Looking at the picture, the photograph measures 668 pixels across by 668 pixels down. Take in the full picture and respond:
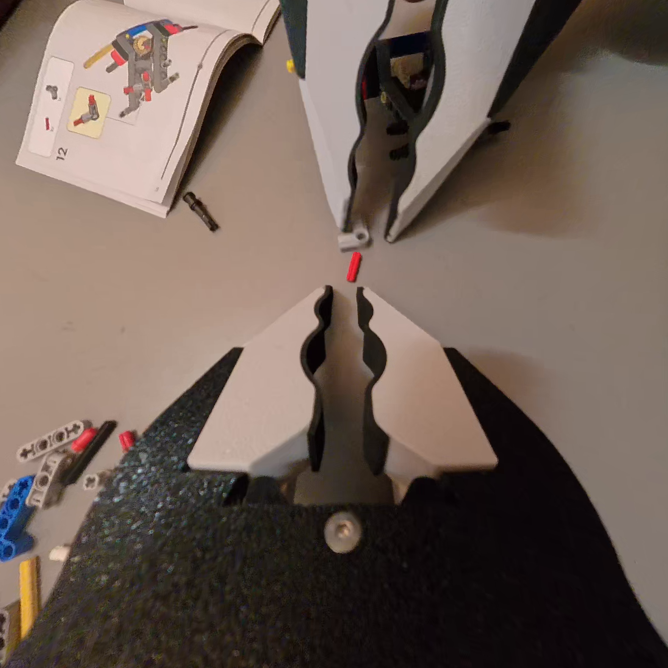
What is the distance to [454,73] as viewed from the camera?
9.7cm

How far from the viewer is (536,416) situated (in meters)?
0.137

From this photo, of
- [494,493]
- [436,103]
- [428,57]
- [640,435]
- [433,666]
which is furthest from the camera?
[428,57]

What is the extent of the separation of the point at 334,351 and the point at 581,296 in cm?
12.5

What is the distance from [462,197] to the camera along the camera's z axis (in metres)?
0.160

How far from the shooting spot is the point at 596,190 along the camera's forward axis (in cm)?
15.4

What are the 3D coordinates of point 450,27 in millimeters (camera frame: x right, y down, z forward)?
(36, -95, 89)

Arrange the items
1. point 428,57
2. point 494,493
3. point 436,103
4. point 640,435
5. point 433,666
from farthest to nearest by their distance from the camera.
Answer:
point 428,57 → point 640,435 → point 436,103 → point 494,493 → point 433,666

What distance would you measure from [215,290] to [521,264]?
158 millimetres

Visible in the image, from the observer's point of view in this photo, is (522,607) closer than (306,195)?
Yes

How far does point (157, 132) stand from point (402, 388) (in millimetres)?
192

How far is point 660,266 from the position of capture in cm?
14.4

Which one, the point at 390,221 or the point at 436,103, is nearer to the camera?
the point at 436,103

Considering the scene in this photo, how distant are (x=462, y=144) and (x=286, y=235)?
9.3cm

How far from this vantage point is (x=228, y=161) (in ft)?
0.575

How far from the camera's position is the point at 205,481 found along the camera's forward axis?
63 mm

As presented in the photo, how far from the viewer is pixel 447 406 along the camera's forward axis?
0.077 metres

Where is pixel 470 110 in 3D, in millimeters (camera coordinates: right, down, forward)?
(49, -80, 103)

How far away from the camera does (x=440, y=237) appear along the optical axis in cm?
15.7

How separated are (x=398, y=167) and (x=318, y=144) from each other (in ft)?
0.212

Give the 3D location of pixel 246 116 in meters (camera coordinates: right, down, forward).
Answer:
(-0.052, -0.131, 0.181)

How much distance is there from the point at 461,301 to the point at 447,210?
0.051 m

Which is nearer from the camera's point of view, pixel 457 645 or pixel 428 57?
pixel 457 645
